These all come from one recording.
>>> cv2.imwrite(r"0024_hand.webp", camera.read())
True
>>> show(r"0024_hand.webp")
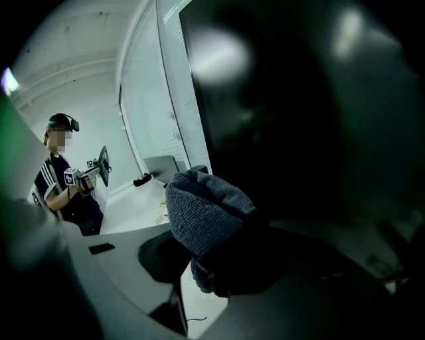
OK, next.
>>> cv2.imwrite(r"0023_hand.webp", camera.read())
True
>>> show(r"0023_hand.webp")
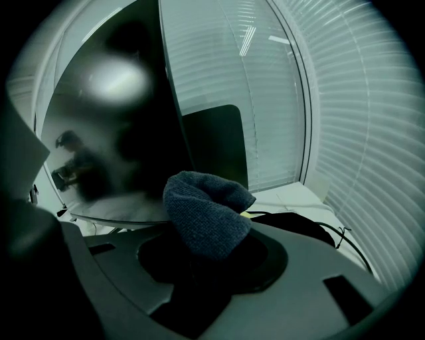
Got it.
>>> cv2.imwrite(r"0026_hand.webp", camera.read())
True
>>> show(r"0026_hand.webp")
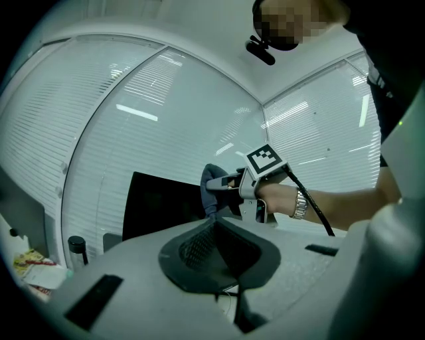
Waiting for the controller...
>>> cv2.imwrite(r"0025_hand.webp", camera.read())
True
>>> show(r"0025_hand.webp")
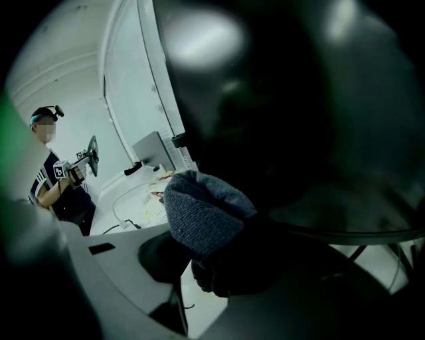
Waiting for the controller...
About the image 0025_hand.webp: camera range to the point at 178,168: 551 millimetres
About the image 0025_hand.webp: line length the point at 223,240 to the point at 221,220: 13 millimetres
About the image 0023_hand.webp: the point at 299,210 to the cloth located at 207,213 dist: 269 millimetres
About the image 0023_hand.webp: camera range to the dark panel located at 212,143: 229 millimetres
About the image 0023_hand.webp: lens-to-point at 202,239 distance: 73 millimetres
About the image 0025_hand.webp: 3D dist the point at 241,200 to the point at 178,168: 519 millimetres
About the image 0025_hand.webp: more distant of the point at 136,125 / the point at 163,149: the point at 136,125
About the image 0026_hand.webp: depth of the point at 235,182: 212 millimetres
